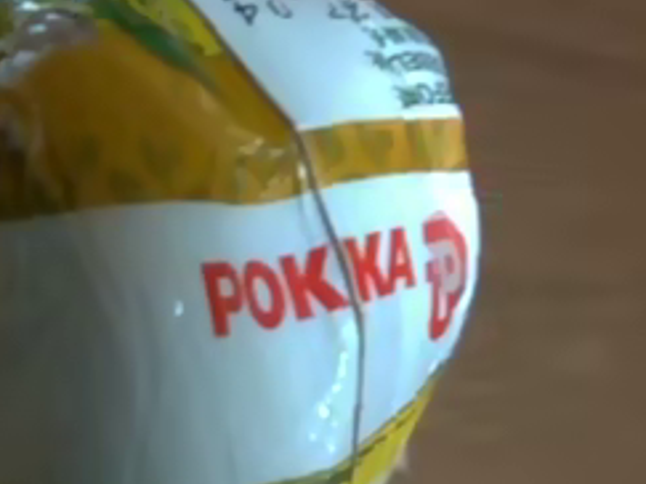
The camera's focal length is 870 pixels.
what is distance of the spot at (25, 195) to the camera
2.2in
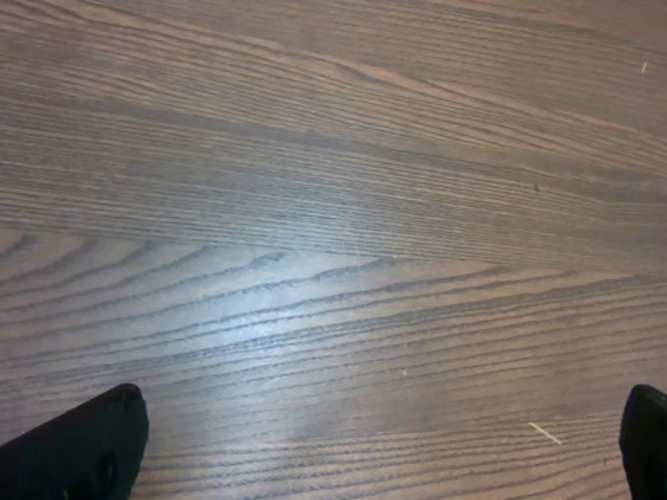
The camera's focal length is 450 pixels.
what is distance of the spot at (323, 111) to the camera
13.5in
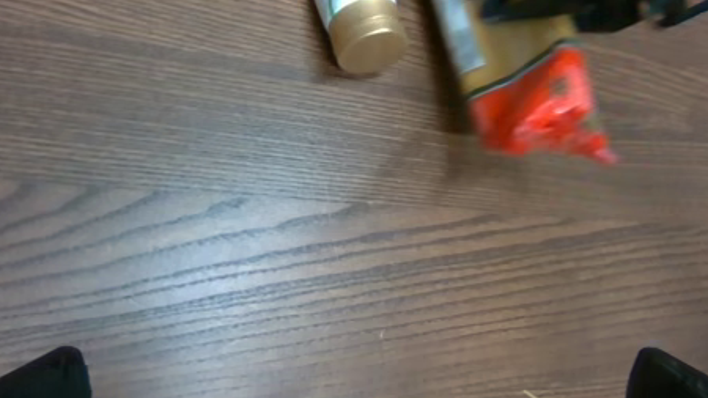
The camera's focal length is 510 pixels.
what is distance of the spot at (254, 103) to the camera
12.5in
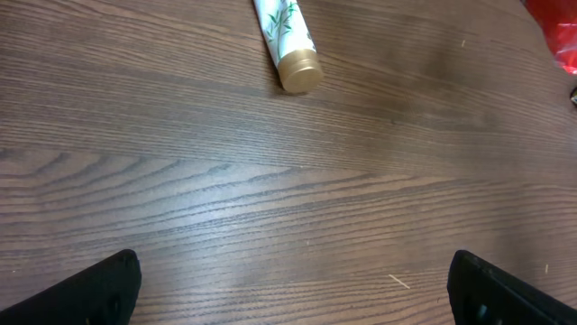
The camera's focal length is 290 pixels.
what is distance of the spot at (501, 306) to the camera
2.6in
